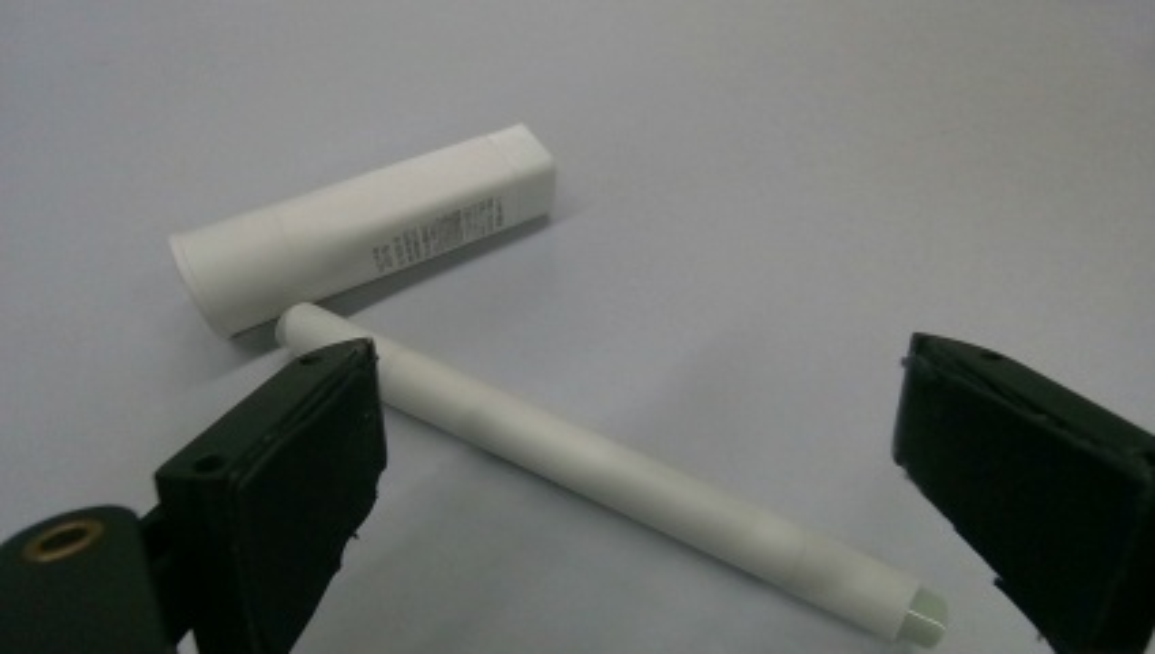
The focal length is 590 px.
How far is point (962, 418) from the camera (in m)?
0.078
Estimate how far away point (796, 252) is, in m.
0.169
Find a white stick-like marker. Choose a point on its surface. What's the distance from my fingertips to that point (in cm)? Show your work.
Where the fingertips would meet: at (628, 366), depth ≈ 11.4 cm
White stick-like marker: at (804, 562), depth ≈ 11.1 cm
Ahead = object depth − fingertip depth = 11.1 − 11.4 = -0.3 cm
Right of the fingertips ≈ 3.3 cm
Down from the fingertips ≈ 3.7 cm
Distance = √(ahead² + right² + down²) = √((-0.3)² + 3.3² + 3.7²) = 5.0 cm
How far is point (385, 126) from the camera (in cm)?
18.4
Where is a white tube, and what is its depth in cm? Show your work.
Pixel: (290, 252)
Opposite edges: (190, 288), (553, 172)
Apparent size = √((553 − 190)² + (288 − 172)²) = 381 px
Physical size ≈ 8.7 cm
Depth = focal length × physical size / apparent size = 590 × 8.7 / 381 = 13.5 cm
